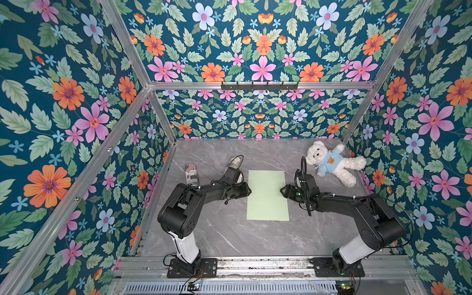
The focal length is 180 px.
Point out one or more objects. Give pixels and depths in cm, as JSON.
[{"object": "black hook rail", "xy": [237, 87], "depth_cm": 93.6}, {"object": "white teddy bear blue hoodie", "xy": [326, 160], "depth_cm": 102.5}]
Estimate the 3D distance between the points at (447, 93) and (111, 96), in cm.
125.6
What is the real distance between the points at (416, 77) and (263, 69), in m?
0.640
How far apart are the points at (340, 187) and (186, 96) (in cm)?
99.8
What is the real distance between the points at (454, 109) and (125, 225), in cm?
135.8
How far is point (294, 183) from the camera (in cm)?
81.6
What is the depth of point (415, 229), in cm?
75.4
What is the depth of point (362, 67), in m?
0.891
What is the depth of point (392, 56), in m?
0.824
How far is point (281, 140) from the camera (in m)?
1.241
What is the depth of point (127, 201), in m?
0.843
